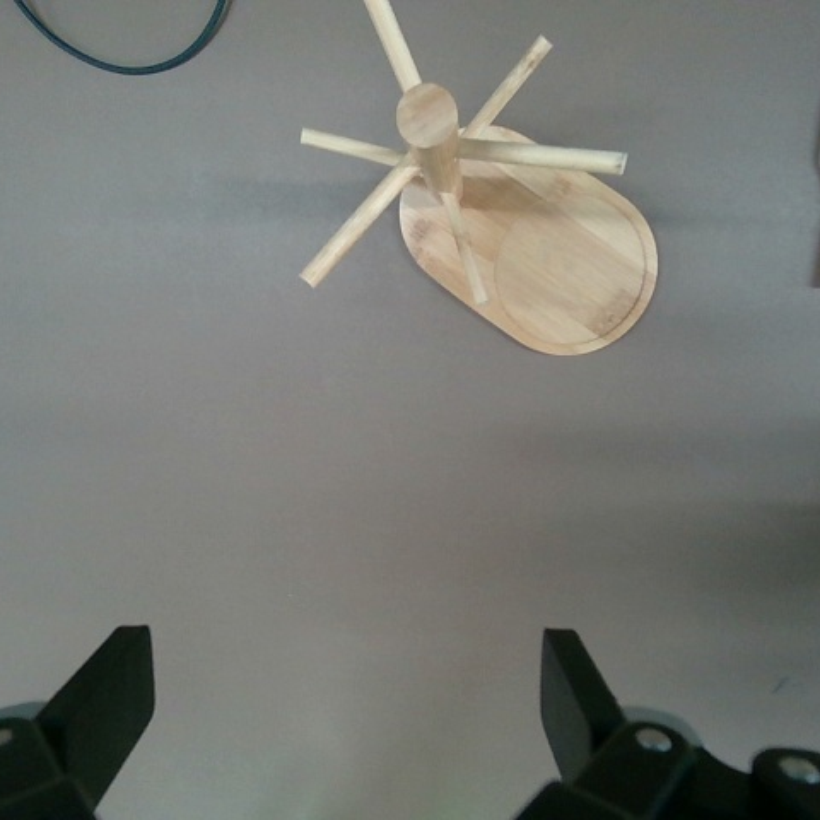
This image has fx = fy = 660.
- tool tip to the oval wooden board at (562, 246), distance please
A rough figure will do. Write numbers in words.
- four hundred forty-two millimetres
